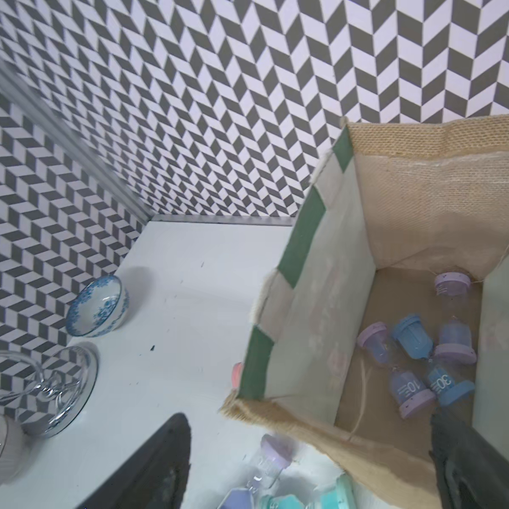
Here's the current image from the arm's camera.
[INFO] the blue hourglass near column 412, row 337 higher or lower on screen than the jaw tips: higher
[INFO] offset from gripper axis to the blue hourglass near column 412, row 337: right: 14 cm, down: 13 cm
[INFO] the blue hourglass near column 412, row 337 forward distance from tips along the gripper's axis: 19 cm
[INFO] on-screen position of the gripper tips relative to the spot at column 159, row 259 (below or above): below
